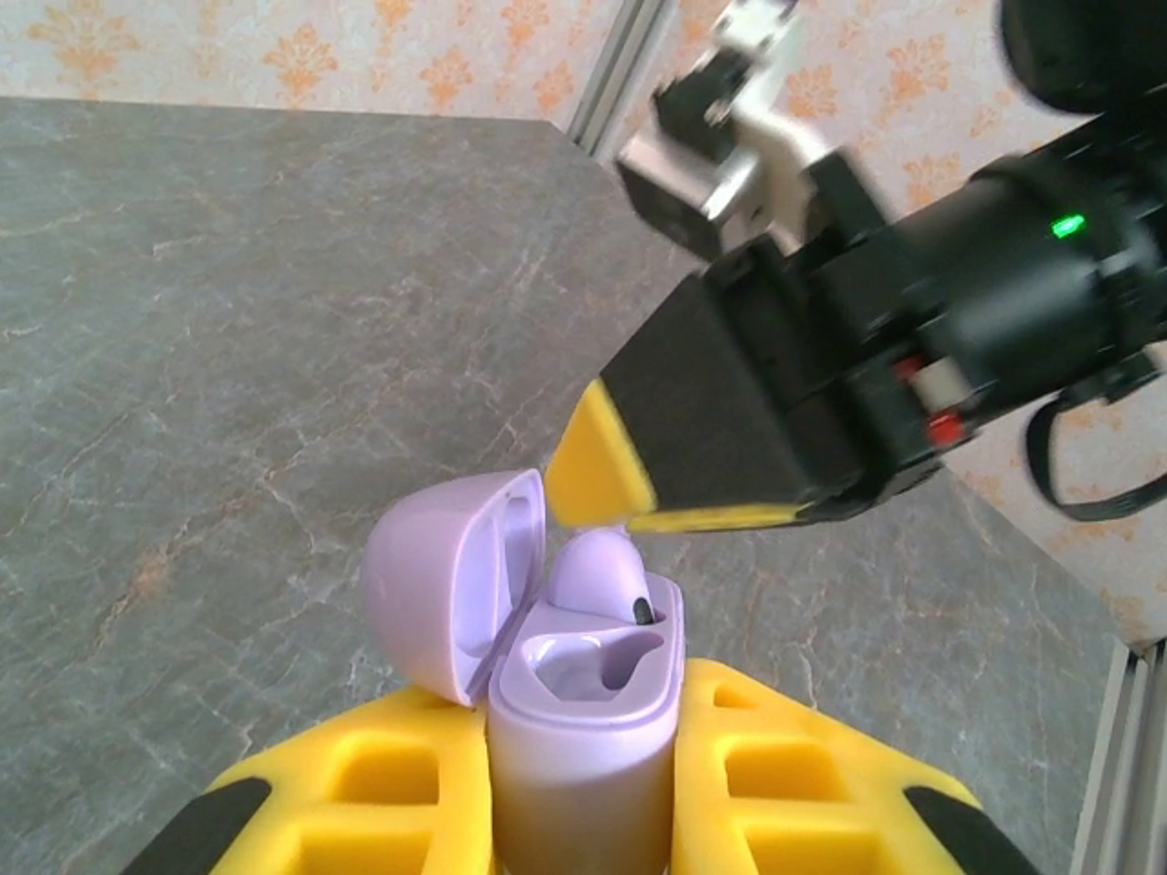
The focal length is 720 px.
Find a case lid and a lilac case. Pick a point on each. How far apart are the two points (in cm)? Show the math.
Case lid: at (451, 569), depth ≈ 7.0 cm
Lilac case: at (577, 682), depth ≈ 8.2 cm
Gap across the image ≈ 2.0 cm
Depth gap = 8.2 - 7.0 = 1.2 cm
Straight-line distance = √(gap across the image² + depth gap²) = √(2.0² + 1.2²) = 2.3 cm
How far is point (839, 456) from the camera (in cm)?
15.6
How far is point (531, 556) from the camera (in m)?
0.10
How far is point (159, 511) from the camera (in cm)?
29.0
